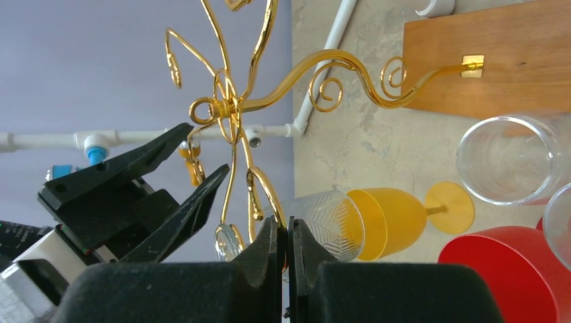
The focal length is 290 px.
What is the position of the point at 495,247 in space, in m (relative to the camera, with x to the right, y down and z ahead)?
(0.166, 0.067, 0.234)

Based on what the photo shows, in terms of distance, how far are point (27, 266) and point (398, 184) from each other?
461 mm

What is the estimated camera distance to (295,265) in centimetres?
8.4

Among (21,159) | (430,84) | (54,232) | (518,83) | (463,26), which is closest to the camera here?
(54,232)

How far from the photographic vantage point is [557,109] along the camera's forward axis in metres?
0.281

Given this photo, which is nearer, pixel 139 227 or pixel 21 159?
pixel 139 227

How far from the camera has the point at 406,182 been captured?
0.472 m

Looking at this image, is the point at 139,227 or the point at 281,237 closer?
the point at 281,237

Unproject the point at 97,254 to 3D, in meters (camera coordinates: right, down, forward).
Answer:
(-0.151, 0.070, 0.227)

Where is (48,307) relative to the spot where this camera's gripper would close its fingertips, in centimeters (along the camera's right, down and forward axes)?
(-14.6, 6.0, 2.8)

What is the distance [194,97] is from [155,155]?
46.6cm

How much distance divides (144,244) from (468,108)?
1.253 ft

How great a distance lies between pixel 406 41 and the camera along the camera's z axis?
42.4cm

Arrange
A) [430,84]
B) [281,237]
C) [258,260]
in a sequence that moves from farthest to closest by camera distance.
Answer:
[430,84], [281,237], [258,260]

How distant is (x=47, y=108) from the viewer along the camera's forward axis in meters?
0.569

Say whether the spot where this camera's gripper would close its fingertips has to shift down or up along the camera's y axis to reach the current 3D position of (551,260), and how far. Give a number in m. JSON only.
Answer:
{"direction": "down", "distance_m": 0.037}

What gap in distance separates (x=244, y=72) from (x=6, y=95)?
0.473 m

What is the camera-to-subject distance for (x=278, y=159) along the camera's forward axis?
0.796 metres

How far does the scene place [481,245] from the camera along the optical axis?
0.759ft

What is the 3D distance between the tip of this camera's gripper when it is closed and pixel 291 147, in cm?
66.3

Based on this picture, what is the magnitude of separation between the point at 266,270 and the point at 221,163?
2.215ft

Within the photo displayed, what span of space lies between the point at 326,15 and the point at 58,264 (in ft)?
2.037

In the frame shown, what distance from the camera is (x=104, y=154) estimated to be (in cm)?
50.8

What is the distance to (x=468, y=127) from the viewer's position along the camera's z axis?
1.242 ft

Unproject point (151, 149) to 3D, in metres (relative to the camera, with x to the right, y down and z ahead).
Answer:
(-0.123, -0.014, 0.257)

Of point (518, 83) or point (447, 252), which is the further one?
point (518, 83)

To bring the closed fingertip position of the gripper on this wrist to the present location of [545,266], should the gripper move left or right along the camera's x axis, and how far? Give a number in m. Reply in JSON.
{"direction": "right", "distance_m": 0.166}
